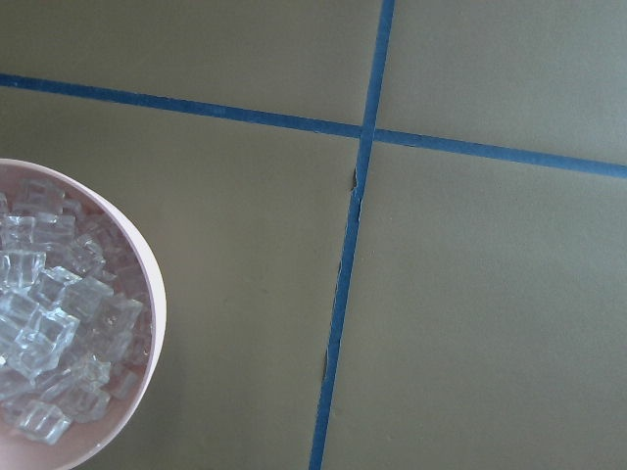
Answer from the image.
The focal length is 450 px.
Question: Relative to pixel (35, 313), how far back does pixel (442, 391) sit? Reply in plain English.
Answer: In this image, pixel (442, 391) is behind pixel (35, 313) by roughly 6.0 centimeters.

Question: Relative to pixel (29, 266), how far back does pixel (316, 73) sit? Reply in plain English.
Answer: In this image, pixel (316, 73) is behind pixel (29, 266) by roughly 5.1 centimeters.

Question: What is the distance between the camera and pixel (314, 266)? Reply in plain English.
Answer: Looking through the camera, pixel (314, 266) is about 37.1 centimeters away.

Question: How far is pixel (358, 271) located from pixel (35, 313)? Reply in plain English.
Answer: The Euclidean distance from pixel (358, 271) to pixel (35, 313) measures 23.7 centimeters.

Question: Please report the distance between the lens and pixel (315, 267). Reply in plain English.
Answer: The distance from the camera to pixel (315, 267) is 37.1 centimeters.

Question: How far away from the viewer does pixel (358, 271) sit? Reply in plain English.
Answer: From the lens, pixel (358, 271) is about 37.0 centimeters away.

